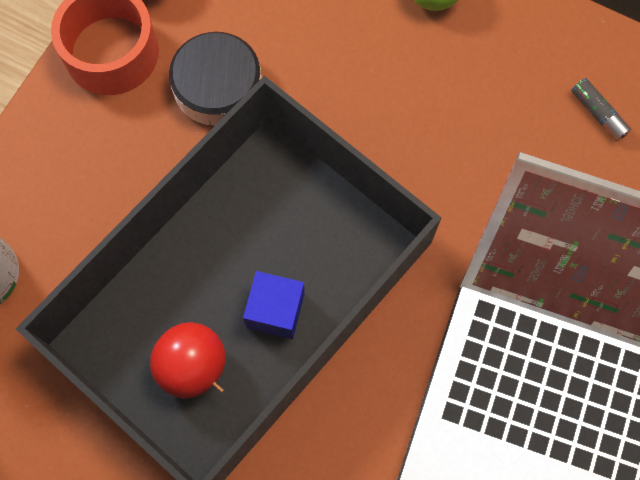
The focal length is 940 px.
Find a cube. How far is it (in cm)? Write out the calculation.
Pixel: (274, 305)
Edge pixels: (267, 332), (281, 277)
Apparent span = sqrt((281 - 267)^2 + (332 - 277)^2) = 57 px
True span ≈ 4.9 cm
Distance = focal length * true span / apparent span = 940 * 4.9 / 57 = 80.8 cm
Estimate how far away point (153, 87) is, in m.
0.901
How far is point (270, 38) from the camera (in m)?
0.917
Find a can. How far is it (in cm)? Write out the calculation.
Pixel: (212, 75)
Edge pixels: (178, 105), (242, 40)
Apparent span = sqrt((242 - 178)^2 + (105 - 40)^2) = 91 px
True span ≈ 8.6 cm
Distance = focal length * true span / apparent span = 940 * 8.6 / 91 = 88.8 cm
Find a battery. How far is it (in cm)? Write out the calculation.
Pixel: (601, 109)
Edge pixels: (577, 83), (624, 136)
Apparent span = sqrt((624 - 577)^2 + (136 - 83)^2) = 71 px
True span ≈ 6.7 cm
Distance = focal length * true span / apparent span = 940 * 6.7 / 71 = 88.7 cm
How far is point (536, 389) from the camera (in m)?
0.804
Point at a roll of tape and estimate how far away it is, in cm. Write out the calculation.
Pixel: (115, 72)
Edge pixels: (55, 47), (158, 47)
Apparent span = 158 - 55 = 103 px
True span ≈ 9.5 cm
Distance = focal length * true span / apparent span = 940 * 9.5 / 103 = 86.7 cm
